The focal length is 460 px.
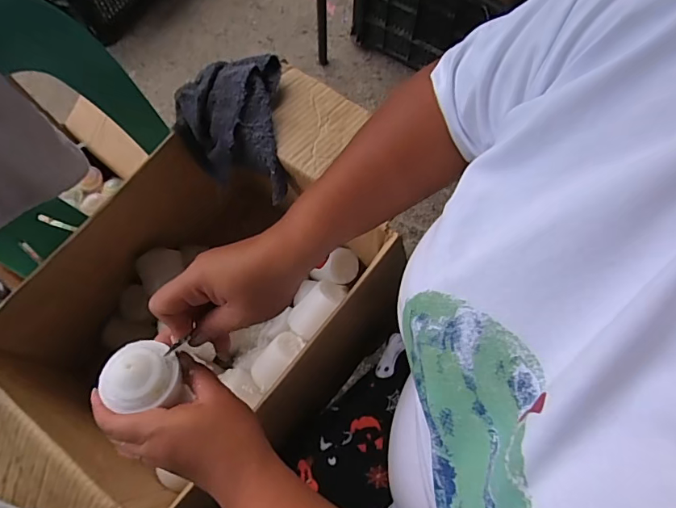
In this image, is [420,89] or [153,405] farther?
[420,89]

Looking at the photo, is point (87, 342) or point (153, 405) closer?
point (153, 405)

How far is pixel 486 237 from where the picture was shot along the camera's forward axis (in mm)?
243

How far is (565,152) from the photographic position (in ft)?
0.729

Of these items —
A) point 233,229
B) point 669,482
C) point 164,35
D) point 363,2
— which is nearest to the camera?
point 669,482

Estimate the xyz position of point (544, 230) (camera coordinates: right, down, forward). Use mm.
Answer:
(98, -11, 216)

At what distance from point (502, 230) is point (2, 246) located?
582mm

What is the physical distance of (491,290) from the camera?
0.234m

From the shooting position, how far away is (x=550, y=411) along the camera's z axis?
0.193m

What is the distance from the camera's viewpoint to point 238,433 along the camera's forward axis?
0.320 meters

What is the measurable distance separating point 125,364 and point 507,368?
0.853 feet

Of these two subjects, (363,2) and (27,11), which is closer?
(27,11)

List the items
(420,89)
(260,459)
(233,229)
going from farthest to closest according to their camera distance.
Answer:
1. (233,229)
2. (420,89)
3. (260,459)

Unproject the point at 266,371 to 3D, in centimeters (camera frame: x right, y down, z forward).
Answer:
(-8.4, 13.9, 54.0)

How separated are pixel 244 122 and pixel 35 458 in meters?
0.391

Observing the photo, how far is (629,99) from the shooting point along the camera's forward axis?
199 mm

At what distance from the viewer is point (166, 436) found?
307 mm

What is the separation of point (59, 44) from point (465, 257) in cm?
47.2

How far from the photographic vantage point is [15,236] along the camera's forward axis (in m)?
0.564

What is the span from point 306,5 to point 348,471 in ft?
4.621

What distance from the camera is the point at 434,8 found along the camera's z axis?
1.143 meters

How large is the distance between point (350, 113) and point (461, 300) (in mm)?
372

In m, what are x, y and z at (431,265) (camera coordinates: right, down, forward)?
(0.055, 0.007, 0.268)
